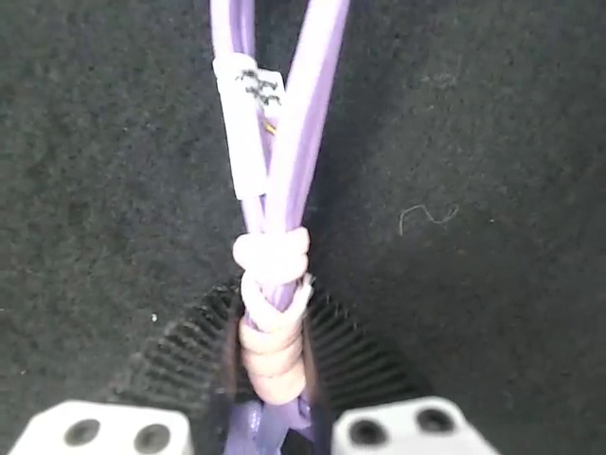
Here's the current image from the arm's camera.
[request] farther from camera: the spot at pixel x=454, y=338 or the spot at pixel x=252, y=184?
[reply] The spot at pixel x=454, y=338.
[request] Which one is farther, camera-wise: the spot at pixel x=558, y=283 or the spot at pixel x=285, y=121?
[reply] The spot at pixel x=558, y=283.
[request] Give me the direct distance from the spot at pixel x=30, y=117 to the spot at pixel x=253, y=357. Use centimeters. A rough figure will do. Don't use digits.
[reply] Nine centimetres.
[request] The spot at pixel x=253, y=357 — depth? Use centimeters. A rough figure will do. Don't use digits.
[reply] Eleven centimetres.
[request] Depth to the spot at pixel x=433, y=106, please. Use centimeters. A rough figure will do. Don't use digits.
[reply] Thirteen centimetres.
